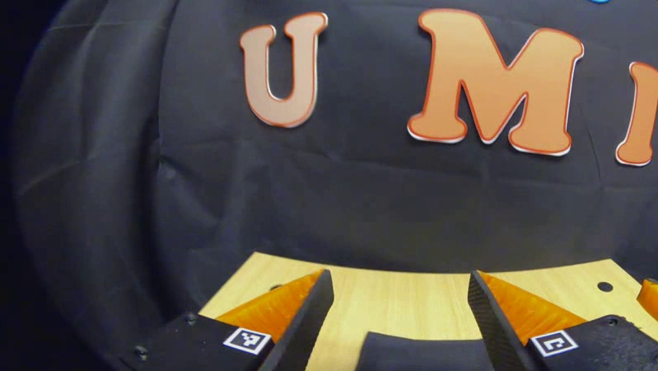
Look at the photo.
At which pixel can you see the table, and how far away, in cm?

(403, 298), 55.6 cm

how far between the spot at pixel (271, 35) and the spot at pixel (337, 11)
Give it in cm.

17.5 cm

